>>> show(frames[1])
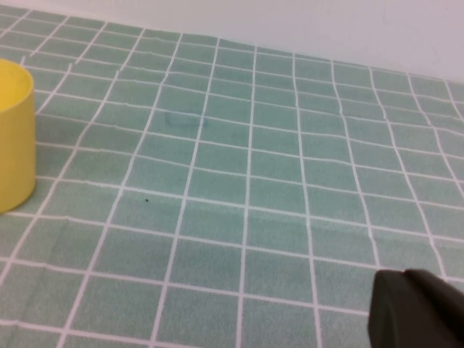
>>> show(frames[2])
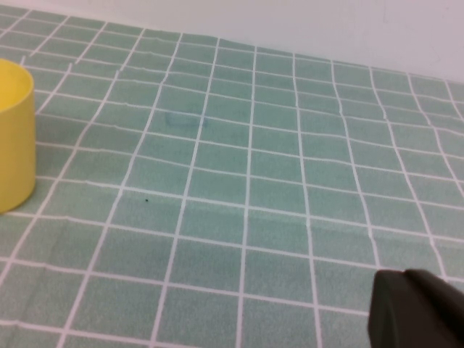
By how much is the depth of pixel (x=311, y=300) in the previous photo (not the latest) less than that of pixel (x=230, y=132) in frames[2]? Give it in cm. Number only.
13.2
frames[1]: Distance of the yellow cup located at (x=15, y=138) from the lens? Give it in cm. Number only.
26.9
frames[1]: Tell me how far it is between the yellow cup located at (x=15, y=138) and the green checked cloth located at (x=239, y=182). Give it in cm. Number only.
17.1
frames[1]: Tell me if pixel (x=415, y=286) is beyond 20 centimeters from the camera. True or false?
false
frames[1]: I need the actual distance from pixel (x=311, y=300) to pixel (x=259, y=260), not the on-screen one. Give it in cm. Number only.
4.3
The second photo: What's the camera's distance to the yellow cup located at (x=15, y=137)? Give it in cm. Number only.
26.8
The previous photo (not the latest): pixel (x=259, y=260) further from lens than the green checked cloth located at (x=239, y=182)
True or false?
false
